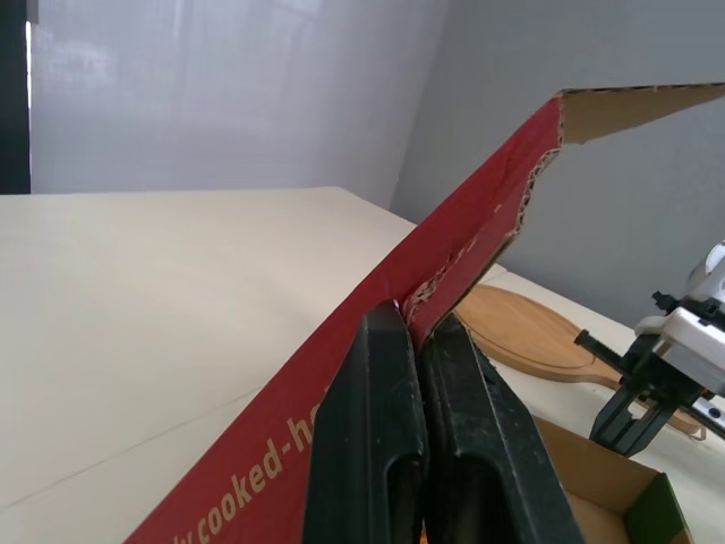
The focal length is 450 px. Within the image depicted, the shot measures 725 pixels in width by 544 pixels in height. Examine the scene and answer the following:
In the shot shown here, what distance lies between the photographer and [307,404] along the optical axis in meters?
0.10

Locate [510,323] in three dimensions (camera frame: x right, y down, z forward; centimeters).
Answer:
(16.8, 5.8, 52.4)

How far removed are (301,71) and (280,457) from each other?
0.78 m

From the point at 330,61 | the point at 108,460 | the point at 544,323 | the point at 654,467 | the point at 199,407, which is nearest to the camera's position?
the point at 108,460

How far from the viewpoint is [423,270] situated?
95 millimetres

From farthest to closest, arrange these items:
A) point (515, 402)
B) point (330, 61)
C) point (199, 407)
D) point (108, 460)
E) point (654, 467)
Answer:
1. point (330, 61)
2. point (654, 467)
3. point (199, 407)
4. point (108, 460)
5. point (515, 402)

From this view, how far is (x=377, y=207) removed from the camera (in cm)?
88.3

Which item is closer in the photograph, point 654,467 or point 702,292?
point 702,292

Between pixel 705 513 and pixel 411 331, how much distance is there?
38.6 cm

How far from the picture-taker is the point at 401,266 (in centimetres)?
10.0

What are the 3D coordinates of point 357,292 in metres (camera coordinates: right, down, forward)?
(-0.002, 0.005, 0.106)

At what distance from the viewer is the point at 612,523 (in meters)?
0.29

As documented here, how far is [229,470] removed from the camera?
115 mm

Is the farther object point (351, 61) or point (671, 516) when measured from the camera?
point (351, 61)

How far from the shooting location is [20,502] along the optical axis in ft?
0.69

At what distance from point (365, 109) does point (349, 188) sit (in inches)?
6.33

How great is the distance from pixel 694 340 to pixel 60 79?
69.8 centimetres

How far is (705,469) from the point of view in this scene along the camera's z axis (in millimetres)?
381

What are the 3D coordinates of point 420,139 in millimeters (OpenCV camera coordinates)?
(114, -278, 933)

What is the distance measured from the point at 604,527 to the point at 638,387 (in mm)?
94

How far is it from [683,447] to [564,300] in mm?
308

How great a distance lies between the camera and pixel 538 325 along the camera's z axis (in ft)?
1.77

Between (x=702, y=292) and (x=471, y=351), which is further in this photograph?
(x=702, y=292)
